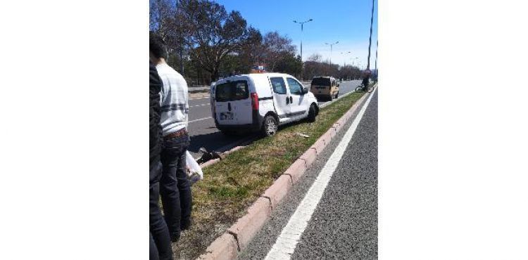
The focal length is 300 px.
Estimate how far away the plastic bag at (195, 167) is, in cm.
296.5
